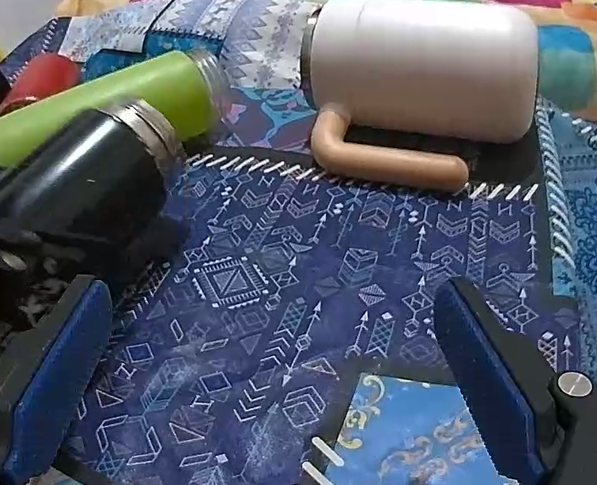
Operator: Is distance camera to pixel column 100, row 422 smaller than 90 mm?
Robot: Nope.
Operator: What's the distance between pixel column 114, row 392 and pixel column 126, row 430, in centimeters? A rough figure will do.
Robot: 2 cm.
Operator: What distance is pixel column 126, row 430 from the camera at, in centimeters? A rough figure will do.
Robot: 17 cm.
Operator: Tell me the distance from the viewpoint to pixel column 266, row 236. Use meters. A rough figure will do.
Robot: 0.25 m.
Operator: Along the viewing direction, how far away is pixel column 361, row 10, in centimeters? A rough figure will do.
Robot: 26 cm.
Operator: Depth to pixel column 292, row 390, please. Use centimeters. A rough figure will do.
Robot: 18 cm.
